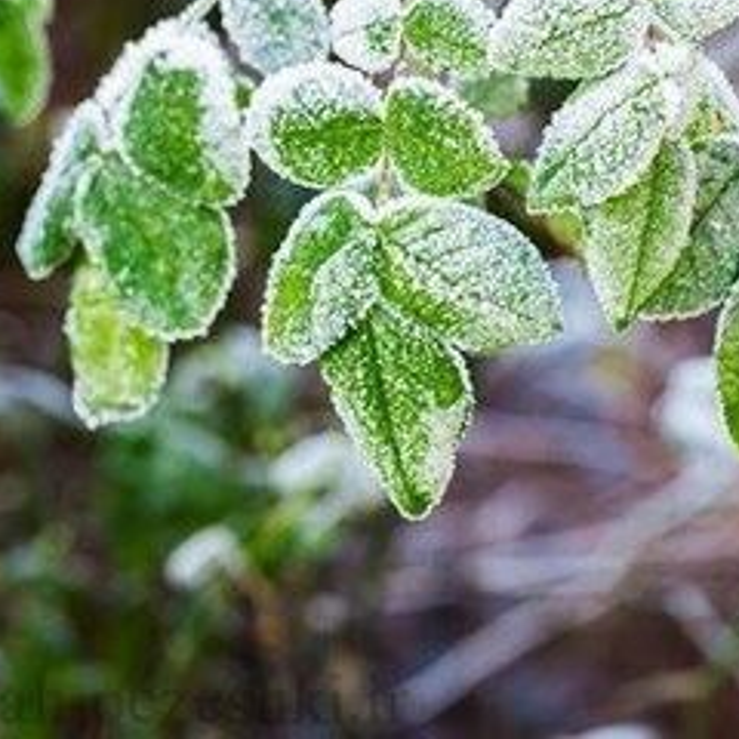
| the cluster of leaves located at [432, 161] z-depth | 16.2 in |
